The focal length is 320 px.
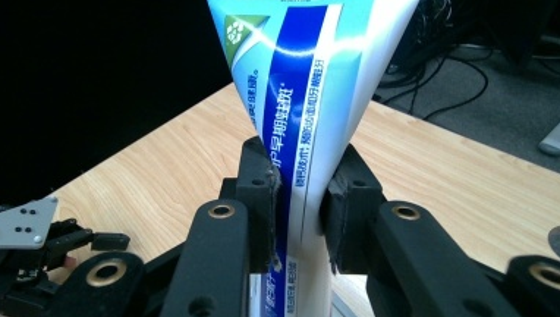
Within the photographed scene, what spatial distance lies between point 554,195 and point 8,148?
946 millimetres

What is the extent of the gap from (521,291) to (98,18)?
779mm

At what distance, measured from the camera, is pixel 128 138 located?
0.80 m

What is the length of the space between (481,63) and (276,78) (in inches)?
73.53

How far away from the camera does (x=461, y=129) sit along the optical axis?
1.31 meters

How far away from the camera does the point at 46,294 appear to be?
0.942ft

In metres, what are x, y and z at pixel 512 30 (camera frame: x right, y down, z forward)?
(0.970, -0.537, 1.343)

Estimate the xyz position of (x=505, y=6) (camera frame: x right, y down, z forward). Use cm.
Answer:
(96.6, -65.3, 137.8)

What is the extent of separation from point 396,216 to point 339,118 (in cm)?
2.6

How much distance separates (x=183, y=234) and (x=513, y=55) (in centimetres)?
153.9

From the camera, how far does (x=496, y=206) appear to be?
35.4cm

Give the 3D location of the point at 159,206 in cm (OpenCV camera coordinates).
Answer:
(-16.4, 6.5, 42.8)

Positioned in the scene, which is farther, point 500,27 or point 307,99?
point 500,27

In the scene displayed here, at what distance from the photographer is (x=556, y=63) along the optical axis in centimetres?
150.2

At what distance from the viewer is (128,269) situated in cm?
5.9

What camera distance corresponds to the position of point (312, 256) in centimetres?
9.1

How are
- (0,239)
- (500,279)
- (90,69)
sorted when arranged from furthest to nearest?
1. (90,69)
2. (0,239)
3. (500,279)

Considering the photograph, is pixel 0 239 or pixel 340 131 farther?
pixel 0 239

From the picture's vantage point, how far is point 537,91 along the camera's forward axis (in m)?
1.40

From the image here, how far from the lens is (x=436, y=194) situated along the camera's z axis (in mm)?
374

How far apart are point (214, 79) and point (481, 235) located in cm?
71.6

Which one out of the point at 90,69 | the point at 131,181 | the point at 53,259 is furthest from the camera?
the point at 90,69
